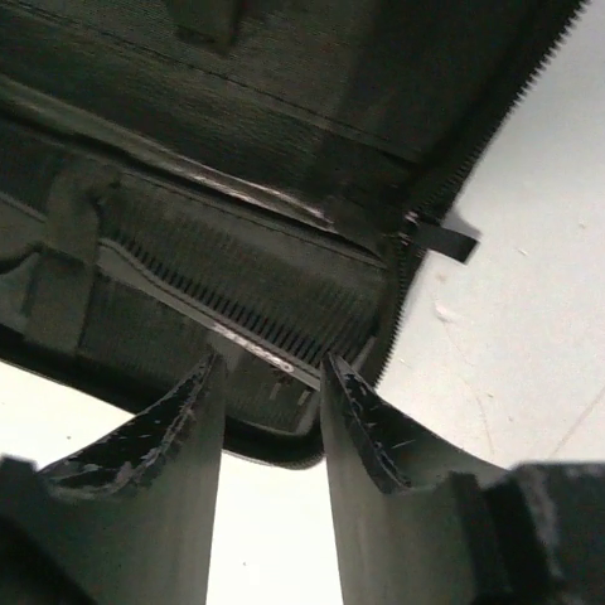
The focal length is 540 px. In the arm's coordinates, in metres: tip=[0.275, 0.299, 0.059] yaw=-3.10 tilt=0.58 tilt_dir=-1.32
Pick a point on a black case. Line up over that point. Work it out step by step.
Black case: at (103, 188)
Where the gripper would land: (285, 328)
Error right in the image: about -0.057 m
Error up in the image: about 0.044 m
Image right, in the arm's axes = (cos(yaw), sin(yaw)) = (cos(-3.10), sin(-3.10)) = (-0.999, -0.042)
Image up, in the arm's axes = (-sin(yaw), cos(yaw)) = (0.042, -0.999)
Move = error right * image right + error up * image up = -0.057 * (-0.999, -0.042) + 0.044 * (0.042, -0.999) = (0.059, -0.042) m
New position = tip + move = (0.275, 0.299) + (0.059, -0.042) = (0.334, 0.257) m
Length of the move = sqrt(0.059^2 + (-0.042)^2) = 0.072 m
Lined up before moving (within 0.02 m)? 0.072 >= 0.02, so no
